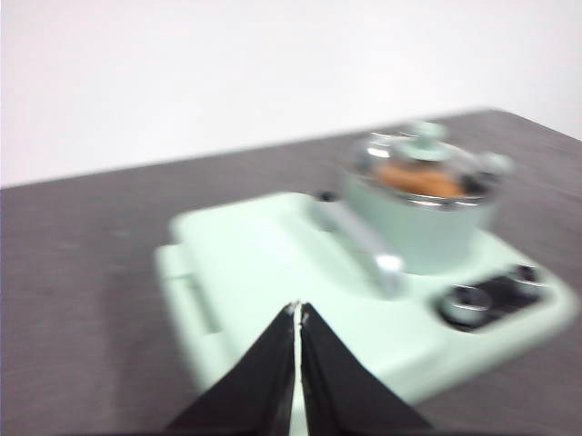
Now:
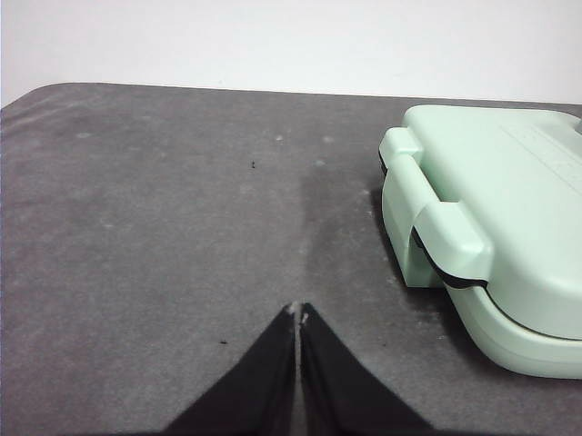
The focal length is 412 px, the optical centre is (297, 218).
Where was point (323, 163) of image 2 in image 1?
[118, 266]
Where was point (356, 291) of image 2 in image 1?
[164, 411]
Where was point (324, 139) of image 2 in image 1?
[115, 234]
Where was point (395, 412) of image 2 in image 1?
on the gripper
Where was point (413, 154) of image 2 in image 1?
[186, 276]
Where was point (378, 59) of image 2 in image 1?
[154, 128]
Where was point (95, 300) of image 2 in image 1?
out of view
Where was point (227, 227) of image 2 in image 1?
[30, 385]
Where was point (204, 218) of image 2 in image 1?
[3, 383]
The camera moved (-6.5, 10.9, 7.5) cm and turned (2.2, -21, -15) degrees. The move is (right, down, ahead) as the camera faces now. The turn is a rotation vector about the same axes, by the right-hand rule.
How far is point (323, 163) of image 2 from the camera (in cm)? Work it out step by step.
Same point in image 1: (118, 266)
Lens distortion: small
Corrected for the turn = (118, 266) rotated by (-2.2, 21, 15) degrees = (270, 252)
Parallax in y = 252 - 163 = 89 px
Pixels from centre = 252 - 218 = 34 px
Depth = (focal length * move down - pixels from centre * move ahead) / parallax = (412 * 10.9 - 34 * 7.5) / 89 = (4490.8 - 255) / 89 = 4235.8 / 89 = 47.6 cm
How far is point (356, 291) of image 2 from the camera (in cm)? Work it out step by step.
Same point in image 1: (164, 411)
Lens distortion: small
Corrected for the turn = (164, 411) rotated by (-2.2, 21, 15) degrees = (272, 397)
Parallax in y = 397 - 291 = 106 px
Pixels from centre = 397 - 218 = 179 px
Depth = (focal length * move down - pixels from centre * move ahead) / parallax = (412 * 10.9 - 179 * 7.5) / 106 = (4490.8 - 1342.5) / 106 = 3148.3 / 106 = 29.7 cm
